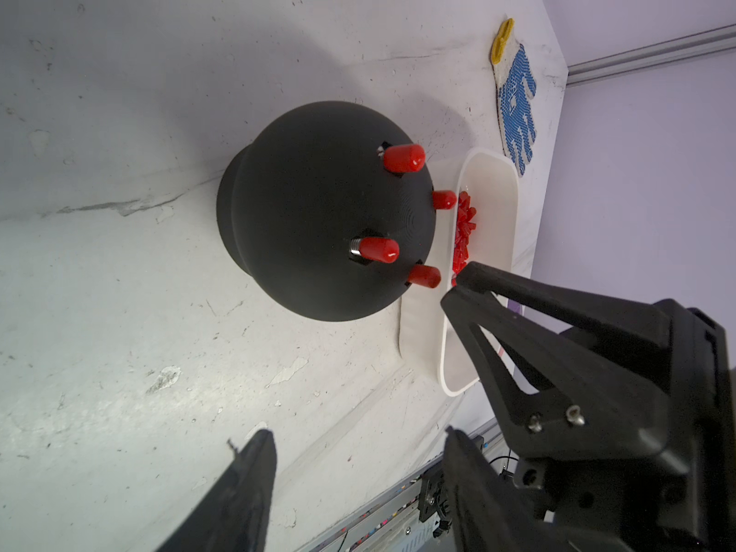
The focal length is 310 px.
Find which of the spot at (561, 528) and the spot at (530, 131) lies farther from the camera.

spot at (530, 131)

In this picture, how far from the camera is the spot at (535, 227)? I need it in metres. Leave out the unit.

0.670

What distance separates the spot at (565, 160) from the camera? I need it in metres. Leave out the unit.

0.714

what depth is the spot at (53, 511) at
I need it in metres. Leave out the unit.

0.161

